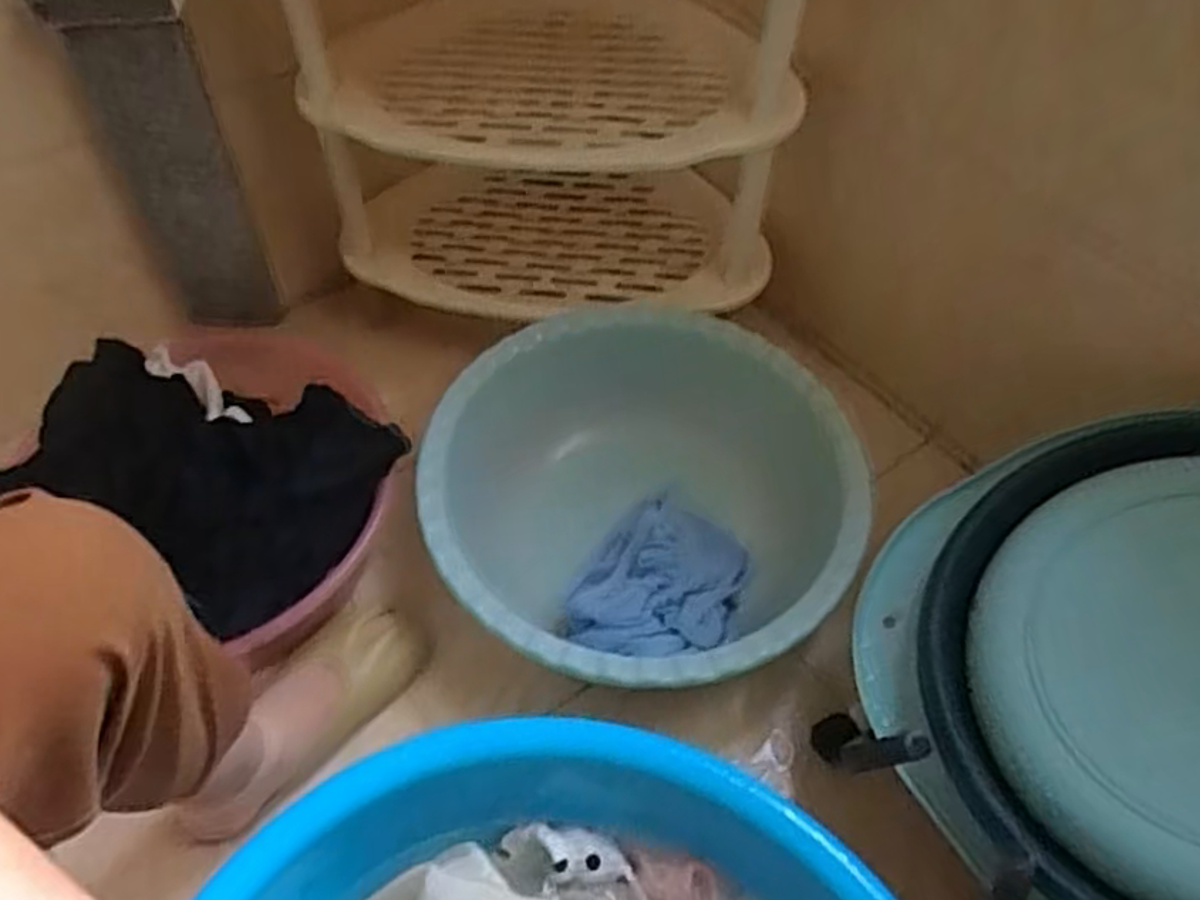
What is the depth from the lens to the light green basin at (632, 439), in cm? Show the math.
Edges: (414, 499), (873, 499)
Real size across the line of sight ≈ 41.5 cm
Apparent size = 873 − 414 = 459 px
Focal length ≈ 900 px
Distance = focal length × real size / apparent size = 900 × 41.5 / 459 = 81.4 cm
